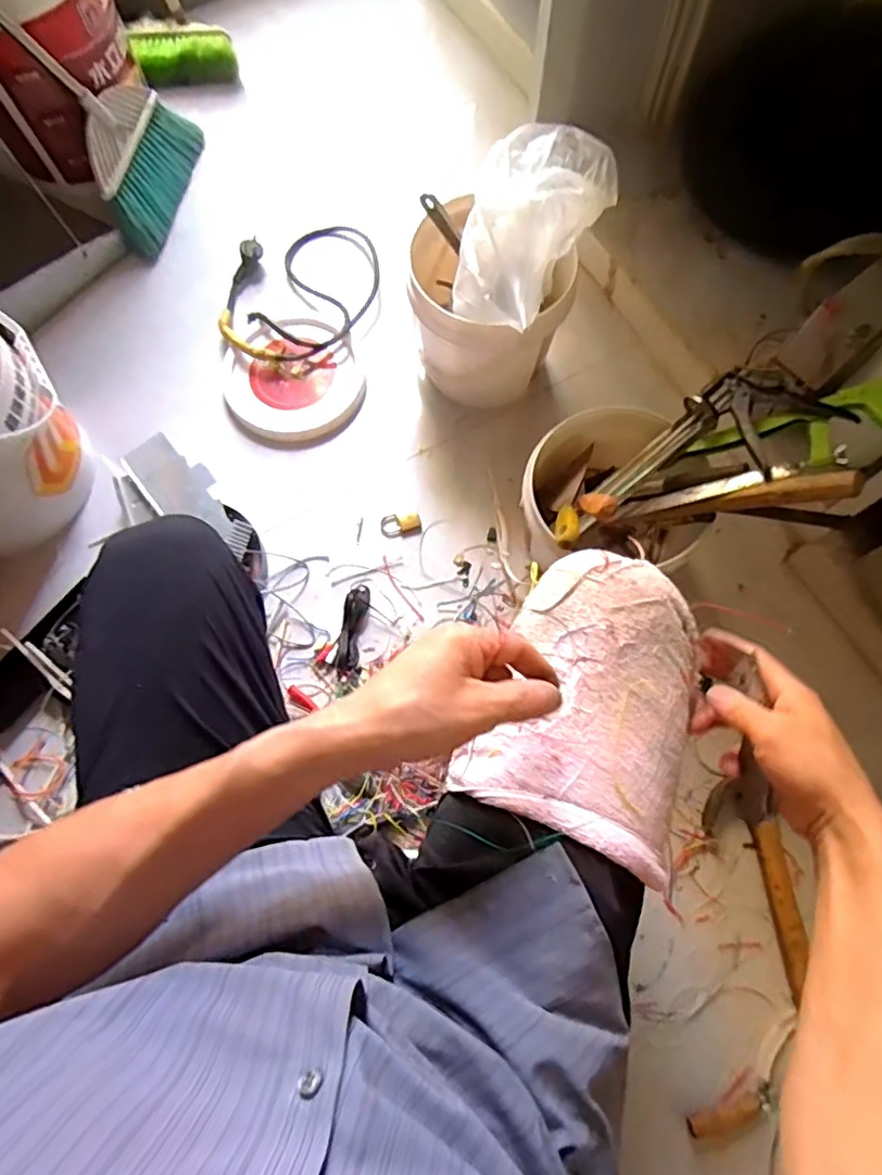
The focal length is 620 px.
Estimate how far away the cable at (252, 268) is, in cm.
104.2
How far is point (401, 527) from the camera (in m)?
0.93
